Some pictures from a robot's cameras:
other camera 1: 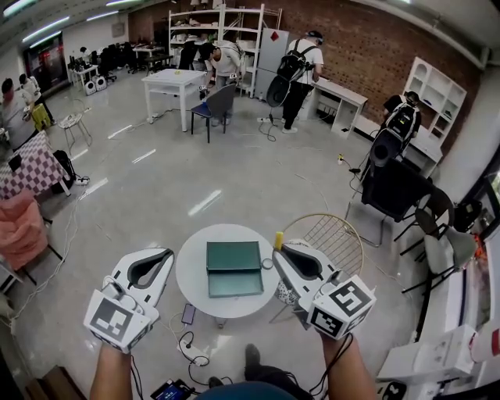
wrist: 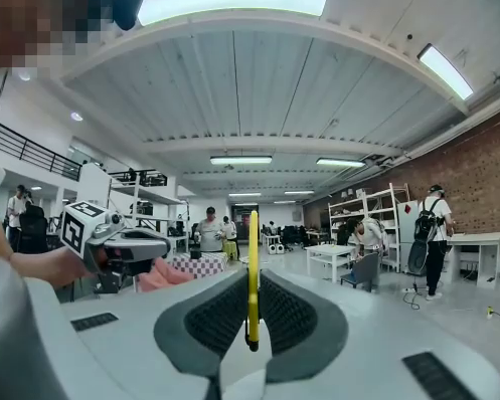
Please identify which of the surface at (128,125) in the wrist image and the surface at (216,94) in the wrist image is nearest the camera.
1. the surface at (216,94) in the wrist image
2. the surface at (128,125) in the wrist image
1
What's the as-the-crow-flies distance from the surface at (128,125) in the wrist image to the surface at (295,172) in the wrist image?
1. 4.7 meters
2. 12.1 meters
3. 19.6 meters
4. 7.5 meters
1
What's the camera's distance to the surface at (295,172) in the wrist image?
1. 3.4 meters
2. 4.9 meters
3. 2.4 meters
2
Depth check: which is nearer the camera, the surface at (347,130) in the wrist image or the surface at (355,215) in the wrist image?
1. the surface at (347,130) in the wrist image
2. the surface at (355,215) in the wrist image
1
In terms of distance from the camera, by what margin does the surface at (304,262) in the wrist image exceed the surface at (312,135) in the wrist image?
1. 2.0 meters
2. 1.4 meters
1
